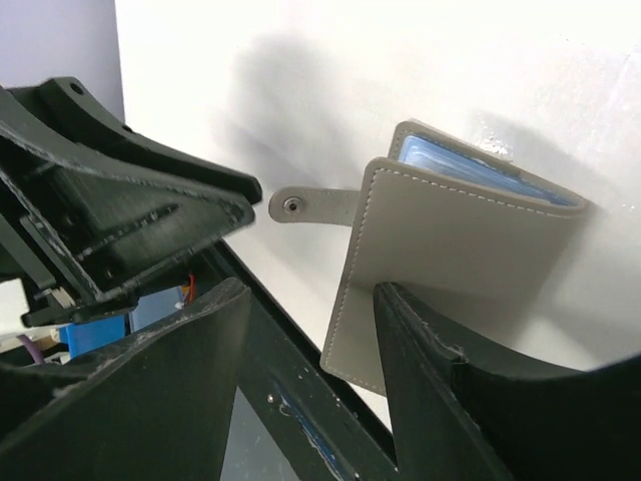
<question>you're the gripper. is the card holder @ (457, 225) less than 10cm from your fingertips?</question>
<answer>Yep.</answer>
